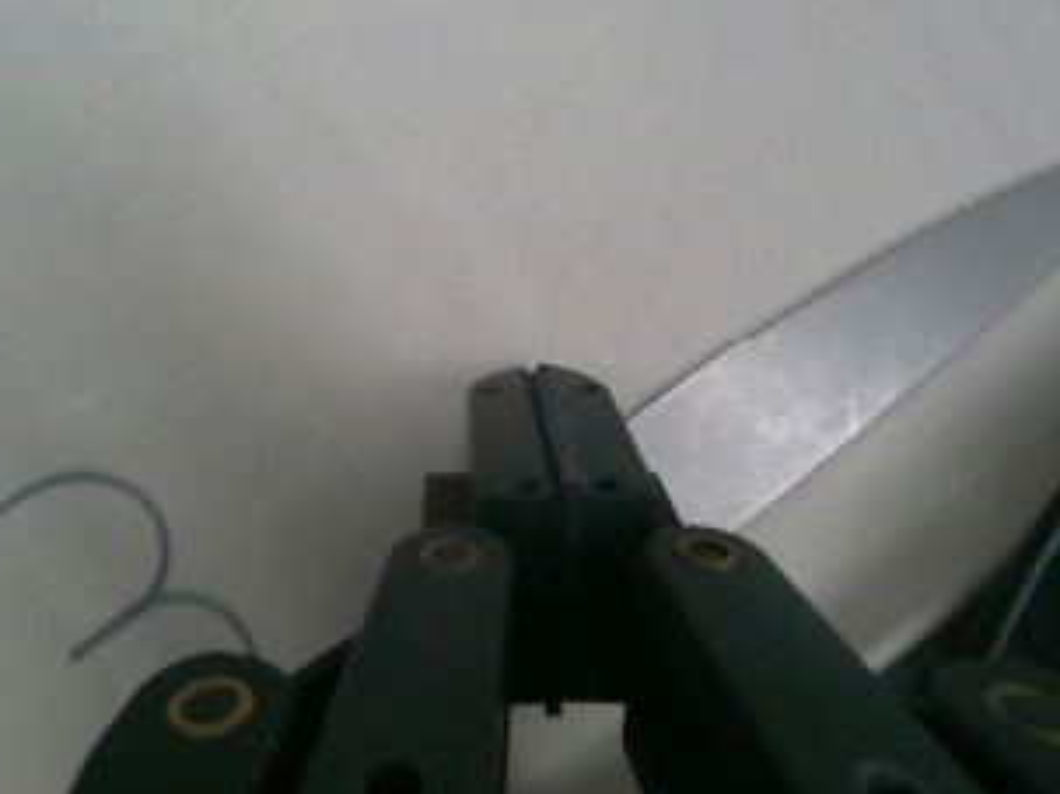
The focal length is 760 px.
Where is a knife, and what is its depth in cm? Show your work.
Pixel: (764, 414)
Edges: (886, 253), (960, 346)
Apparent span = √((960 - 886)² + (346 - 253)²) = 119 px
Actual span ≈ 1.7 cm
Distance from the camera = focal length · actual span / apparent span = 760 · 1.7 / 119 = 10.9 cm
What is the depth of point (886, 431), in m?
0.110
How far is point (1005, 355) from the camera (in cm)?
10.9
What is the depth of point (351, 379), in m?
0.113
